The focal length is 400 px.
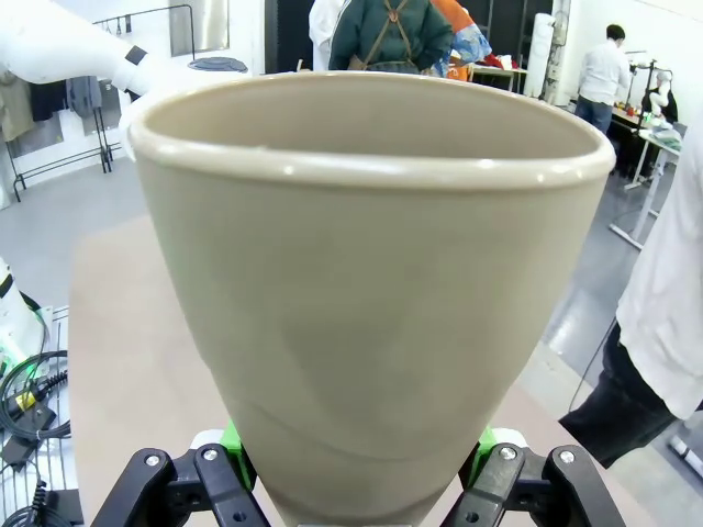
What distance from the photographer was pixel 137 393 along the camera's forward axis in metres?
0.48

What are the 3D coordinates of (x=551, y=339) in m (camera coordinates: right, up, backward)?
(0.947, -0.289, -1.734)

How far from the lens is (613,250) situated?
7.910 ft

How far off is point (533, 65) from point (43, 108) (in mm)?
5924

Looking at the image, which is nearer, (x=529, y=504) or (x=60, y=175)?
(x=529, y=504)

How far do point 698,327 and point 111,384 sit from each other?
36.59 inches

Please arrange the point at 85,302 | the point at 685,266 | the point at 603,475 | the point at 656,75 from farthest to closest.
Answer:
the point at 656,75 > the point at 85,302 > the point at 685,266 > the point at 603,475

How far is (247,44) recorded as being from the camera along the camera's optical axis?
3401 millimetres

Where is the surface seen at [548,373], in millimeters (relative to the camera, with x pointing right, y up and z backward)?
(852, -414, -1571)

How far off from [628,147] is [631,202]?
2.518ft

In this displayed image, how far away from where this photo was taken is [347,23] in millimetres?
1501

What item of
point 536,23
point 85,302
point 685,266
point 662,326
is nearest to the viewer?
point 685,266

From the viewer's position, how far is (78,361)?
0.51m

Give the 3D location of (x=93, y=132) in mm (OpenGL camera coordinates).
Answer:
(-2514, 1422, -3086)

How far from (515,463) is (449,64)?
2.41 metres

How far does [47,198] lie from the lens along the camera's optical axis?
275.4cm

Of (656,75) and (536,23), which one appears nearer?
(656,75)

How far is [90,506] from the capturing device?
0.34m

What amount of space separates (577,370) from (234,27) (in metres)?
3.96

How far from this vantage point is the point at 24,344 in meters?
0.62

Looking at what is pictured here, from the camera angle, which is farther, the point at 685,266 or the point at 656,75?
the point at 656,75

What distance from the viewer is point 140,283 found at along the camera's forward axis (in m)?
0.67

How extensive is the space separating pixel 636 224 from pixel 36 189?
534.2cm
